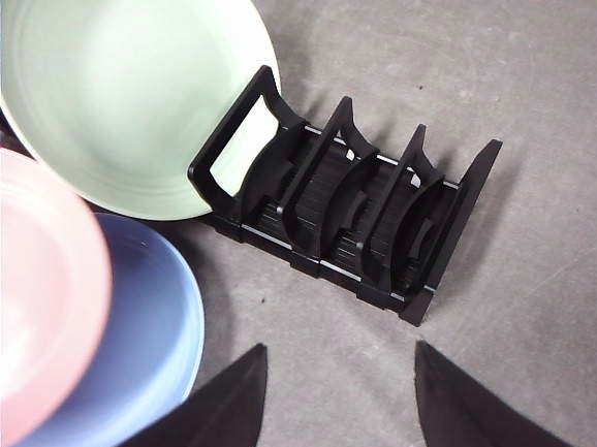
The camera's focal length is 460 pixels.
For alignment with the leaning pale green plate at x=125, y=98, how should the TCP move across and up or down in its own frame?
Left: 151 mm, up: 50 mm.
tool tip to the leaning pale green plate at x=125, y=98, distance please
Around 291 mm.
